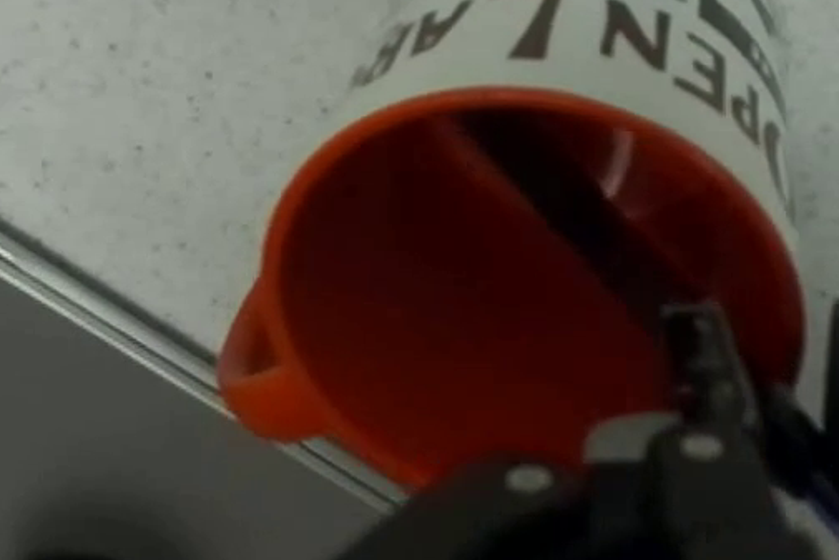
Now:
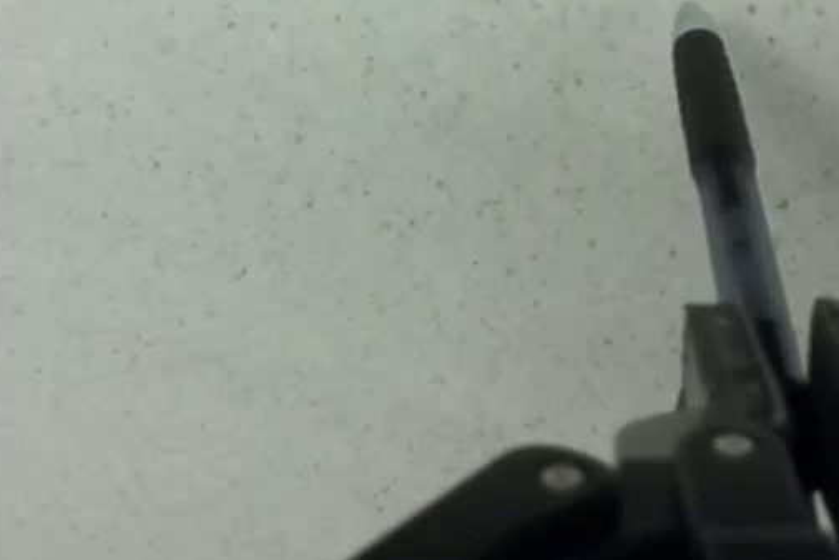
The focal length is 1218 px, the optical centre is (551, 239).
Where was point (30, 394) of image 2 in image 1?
out of view
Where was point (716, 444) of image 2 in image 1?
on the gripper
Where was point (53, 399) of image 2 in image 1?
out of view
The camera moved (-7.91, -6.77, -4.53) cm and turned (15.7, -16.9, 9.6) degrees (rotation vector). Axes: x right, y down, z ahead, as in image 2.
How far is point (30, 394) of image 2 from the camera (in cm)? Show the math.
Match in image 1: out of view, so can't triangulate
Depth by eye: about 40.1 cm
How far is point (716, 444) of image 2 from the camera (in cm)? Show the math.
Match in image 1: it moves with the camera, so can't triangulate
Depth by eye: about 12.9 cm
